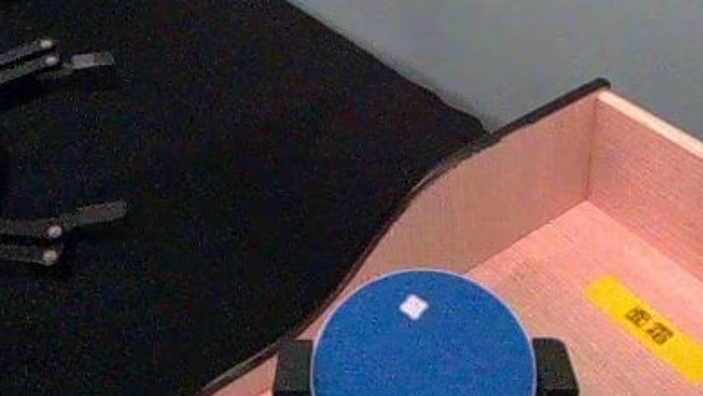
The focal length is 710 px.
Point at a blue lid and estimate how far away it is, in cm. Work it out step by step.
Location: (423, 380)
Edge pixels: (311, 376), (535, 376)
Size in the image = 535 - 311 = 224 px
Physical size ≈ 4.7 cm
Distance from the camera = focal length × physical size / size in the image = 710 × 4.7 / 224 = 14.9 cm
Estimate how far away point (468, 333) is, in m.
0.153
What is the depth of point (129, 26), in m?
0.650
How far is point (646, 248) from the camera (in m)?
0.271
